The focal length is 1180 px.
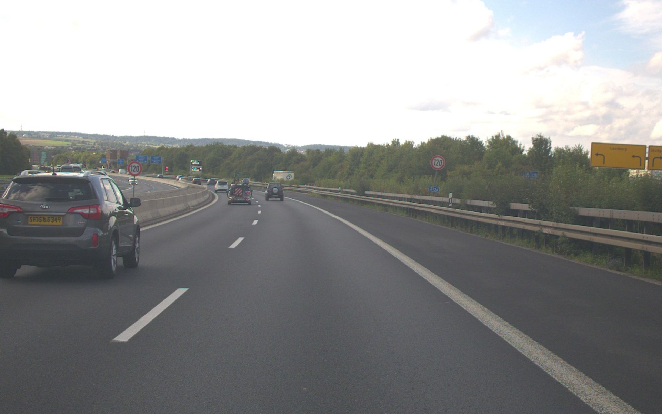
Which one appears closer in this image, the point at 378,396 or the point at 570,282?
the point at 378,396

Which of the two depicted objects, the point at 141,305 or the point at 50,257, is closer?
the point at 141,305

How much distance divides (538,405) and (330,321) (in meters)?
5.53

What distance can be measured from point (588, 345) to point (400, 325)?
2293mm

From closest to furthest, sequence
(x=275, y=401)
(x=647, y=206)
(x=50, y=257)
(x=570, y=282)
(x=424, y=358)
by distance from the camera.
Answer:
(x=275, y=401) < (x=424, y=358) < (x=50, y=257) < (x=570, y=282) < (x=647, y=206)

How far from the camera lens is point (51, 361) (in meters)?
10.2

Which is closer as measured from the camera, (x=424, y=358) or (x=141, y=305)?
(x=424, y=358)

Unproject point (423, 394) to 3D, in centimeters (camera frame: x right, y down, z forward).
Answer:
(71, 142, 881)

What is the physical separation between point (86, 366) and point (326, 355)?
7.38ft

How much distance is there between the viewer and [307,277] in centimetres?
1995

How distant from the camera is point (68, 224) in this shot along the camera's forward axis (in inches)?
658

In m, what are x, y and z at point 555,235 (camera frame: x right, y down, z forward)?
(5.95, 0.86, 31.04)

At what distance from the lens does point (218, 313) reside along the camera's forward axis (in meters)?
14.2

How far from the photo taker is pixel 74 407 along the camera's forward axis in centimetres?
817

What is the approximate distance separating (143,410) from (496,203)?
113 feet

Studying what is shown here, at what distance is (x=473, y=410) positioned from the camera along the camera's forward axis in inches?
324

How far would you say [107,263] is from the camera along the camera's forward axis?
58.1 ft

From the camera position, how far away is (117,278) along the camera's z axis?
19.1 m

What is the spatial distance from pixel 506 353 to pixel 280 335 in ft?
8.22

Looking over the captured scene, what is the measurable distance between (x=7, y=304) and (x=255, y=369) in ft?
20.3

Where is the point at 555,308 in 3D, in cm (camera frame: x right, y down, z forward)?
(294, 136, 1528)

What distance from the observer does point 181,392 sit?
881 centimetres

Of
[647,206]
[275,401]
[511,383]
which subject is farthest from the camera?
[647,206]
